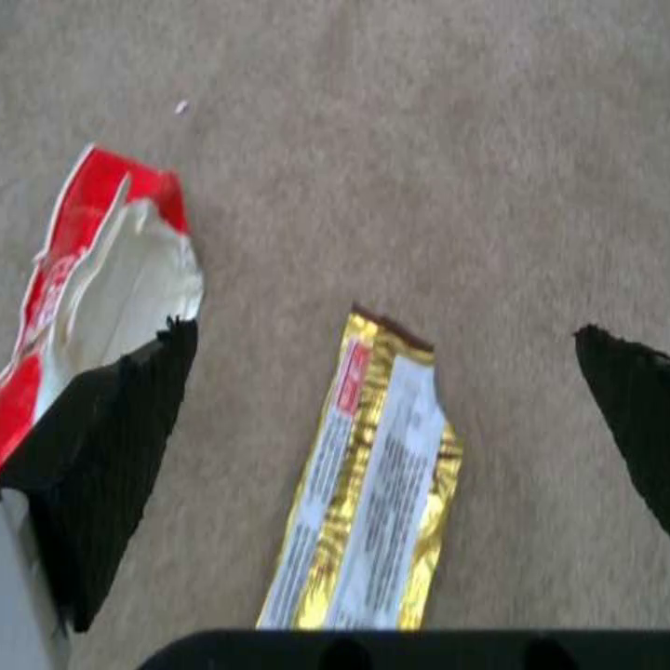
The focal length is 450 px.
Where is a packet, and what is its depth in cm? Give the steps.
Position in the image: (373, 494)
Edges: (304, 467), (448, 509)
Size in the image = sqrt((448 - 304)^2 + (509 - 467)^2) = 150 px
True size ≈ 7.3 cm
Depth = focal length * true size / size in the image = 450 * 7.3 / 150 = 21.9 cm
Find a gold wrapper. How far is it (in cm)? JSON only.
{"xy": [296, 603], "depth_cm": 20.3}
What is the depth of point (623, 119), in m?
0.319
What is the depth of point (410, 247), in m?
0.280
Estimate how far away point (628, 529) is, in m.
0.228
